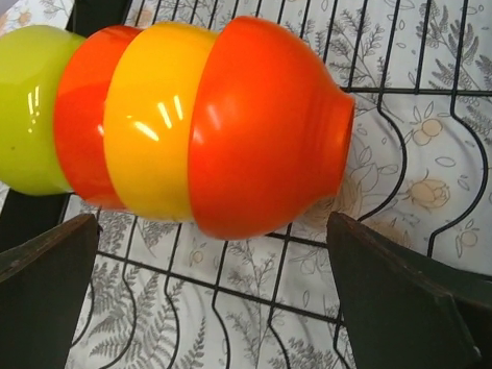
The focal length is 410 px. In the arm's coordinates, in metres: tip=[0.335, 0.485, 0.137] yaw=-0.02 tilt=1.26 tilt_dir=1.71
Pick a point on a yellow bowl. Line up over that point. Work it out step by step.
Yellow bowl: at (150, 98)
Going straight down, the gripper lands at: (297, 261)
Offset right in the image ≈ -0.029 m
Offset up in the image ≈ 0.058 m
Image right, in the arm's axes = (cos(yaw), sin(yaw)) = (cos(-0.02), sin(-0.02)) = (1.000, -0.020)
Image up, in the arm's axes = (-sin(yaw), cos(yaw)) = (0.020, 1.000)
Move = offset right × image right + offset up × image up = -0.029 × (1.000, -0.020) + 0.058 × (0.020, 1.000) = (-0.028, 0.059) m
New position = tip + move = (0.335, 0.485) + (-0.028, 0.059) = (0.307, 0.544) m
Distance to move = √((-0.028)² + 0.059²) = 0.065 m
Lined up before the move (within 0.02 m)? 0.065 ≥ 0.02, so no
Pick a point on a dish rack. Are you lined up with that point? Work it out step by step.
Dish rack: at (352, 3)
Going straight down, the gripper lands at: (297, 261)
Offset right in the image ≈ 0.052 m
Offset up in the image ≈ 0.166 m
Image right, in the arm's axes = (cos(yaw), sin(yaw)) = (cos(-0.02), sin(-0.02)) = (1.000, -0.020)
Image up, in the arm's axes = (-sin(yaw), cos(yaw)) = (0.020, 1.000)
Move = offset right × image right + offset up × image up = 0.052 × (1.000, -0.020) + 0.166 × (0.020, 1.000) = (0.055, 0.165) m
New position = tip + move = (0.335, 0.485) + (0.055, 0.165) = (0.390, 0.650) m
Distance to move = √(0.055² + 0.165²) = 0.174 m
Lined up (within 0.02 m)? 0.174 ≥ 0.02, so no
